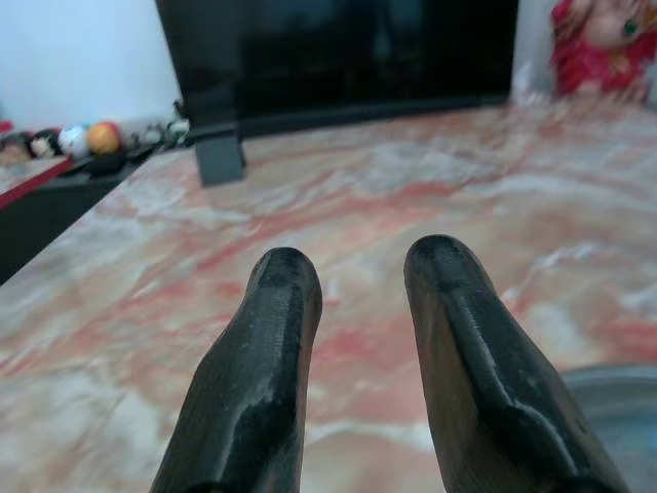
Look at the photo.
* **point (x=165, y=275) distance from lens (centimeters):** 40.0
* **farther-by point (x=497, y=174) vs point (x=71, y=402) (centimeters):** 24.2
* **foreground pick, point (x=566, y=69) vs point (x=110, y=452):** point (x=110, y=452)
* **point (x=530, y=343) z-depth (centimeters):** 6.7
* **Distance (point (x=165, y=275), point (x=566, y=69)) (centimeters):** 136.7
* **camera-to-point (x=632, y=131) distance (centimeters):** 59.7
